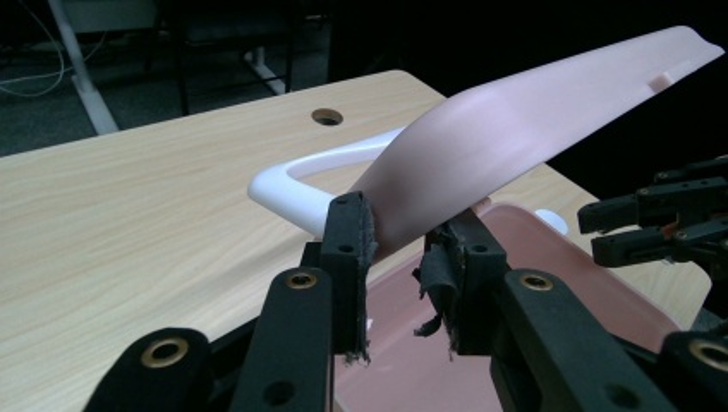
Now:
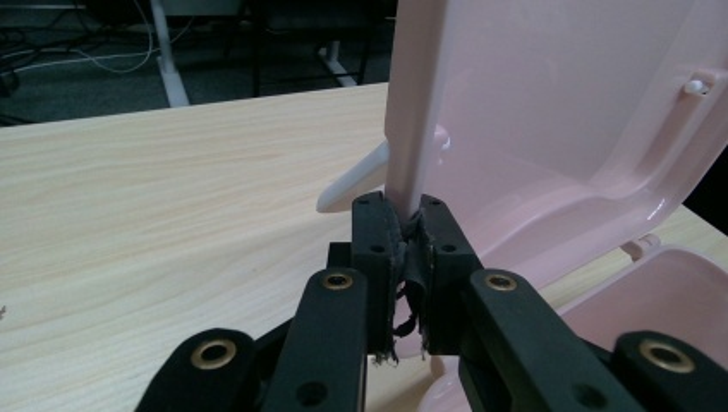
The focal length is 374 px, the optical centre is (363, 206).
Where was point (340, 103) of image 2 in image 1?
[261, 114]
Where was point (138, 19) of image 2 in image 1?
[43, 38]
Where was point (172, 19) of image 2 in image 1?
[83, 36]
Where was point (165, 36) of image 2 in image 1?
[78, 54]
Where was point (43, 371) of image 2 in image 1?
[18, 377]
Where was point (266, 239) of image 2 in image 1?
[205, 242]
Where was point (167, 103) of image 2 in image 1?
[90, 125]
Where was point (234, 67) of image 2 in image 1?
[158, 80]
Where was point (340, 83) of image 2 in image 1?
[270, 87]
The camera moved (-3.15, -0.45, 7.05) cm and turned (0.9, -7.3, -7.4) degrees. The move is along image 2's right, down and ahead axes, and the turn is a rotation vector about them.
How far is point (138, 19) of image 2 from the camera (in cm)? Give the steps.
In image 1: (43, 38)
Lens distortion: small
Corrected for the turn = (43, 38) rotated by (-0.9, 7.3, 7.4) degrees = (140, 26)
Disparity in y = 26 − 19 = 7 px, too small to triangulate
Depth ≈ 161.7 cm
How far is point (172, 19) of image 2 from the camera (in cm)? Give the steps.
In image 1: (83, 36)
Lens distortion: small
Corrected for the turn = (83, 36) rotated by (-0.9, 7.3, 7.4) degrees = (174, 27)
Disparity in y = 27 − 19 = 8 px, too small to triangulate
Depth ≈ 159.4 cm
